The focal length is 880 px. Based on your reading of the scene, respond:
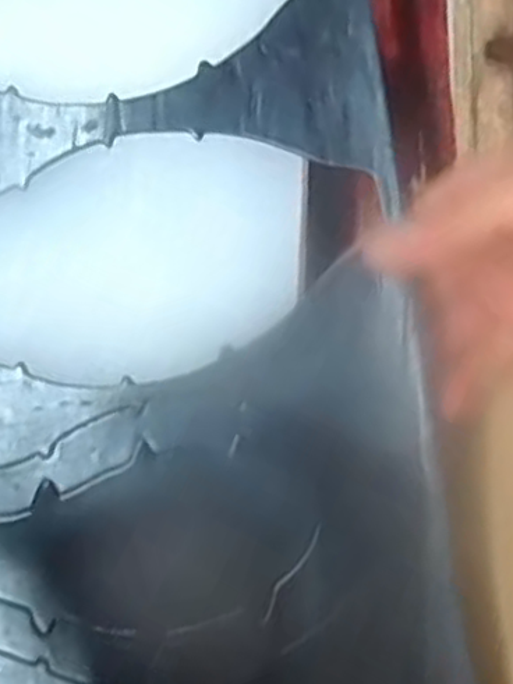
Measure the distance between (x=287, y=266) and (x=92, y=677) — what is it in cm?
15.0

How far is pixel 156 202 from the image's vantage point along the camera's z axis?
0.312 m

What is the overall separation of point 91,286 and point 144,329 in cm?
2.5

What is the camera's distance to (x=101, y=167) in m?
0.313

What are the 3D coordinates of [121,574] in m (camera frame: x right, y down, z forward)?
(-0.045, 0.076, 0.306)

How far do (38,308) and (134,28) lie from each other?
4.33 inches

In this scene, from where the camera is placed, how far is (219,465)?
0.999 ft

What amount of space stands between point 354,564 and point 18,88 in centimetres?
20.6

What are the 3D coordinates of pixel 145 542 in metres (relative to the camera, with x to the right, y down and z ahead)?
(-0.037, 0.066, 0.306)

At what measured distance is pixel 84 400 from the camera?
30.7 cm

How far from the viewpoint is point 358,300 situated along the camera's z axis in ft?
0.981

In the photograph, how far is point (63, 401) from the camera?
30.7 cm

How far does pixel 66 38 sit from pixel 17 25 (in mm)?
19

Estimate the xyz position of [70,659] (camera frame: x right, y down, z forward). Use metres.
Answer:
(-0.061, 0.103, 0.306)

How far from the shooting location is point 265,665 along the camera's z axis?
11.81 inches

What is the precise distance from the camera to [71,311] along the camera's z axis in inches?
12.23

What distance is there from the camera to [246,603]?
302 mm

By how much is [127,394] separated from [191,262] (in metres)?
0.051
